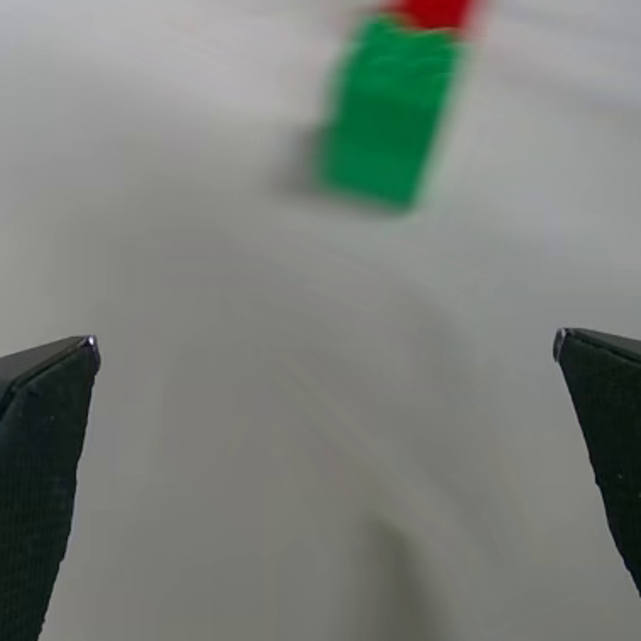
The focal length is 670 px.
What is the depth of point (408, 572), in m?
0.13
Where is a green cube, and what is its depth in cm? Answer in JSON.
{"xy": [393, 83], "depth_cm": 17.4}
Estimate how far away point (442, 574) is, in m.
0.13
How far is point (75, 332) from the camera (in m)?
0.15
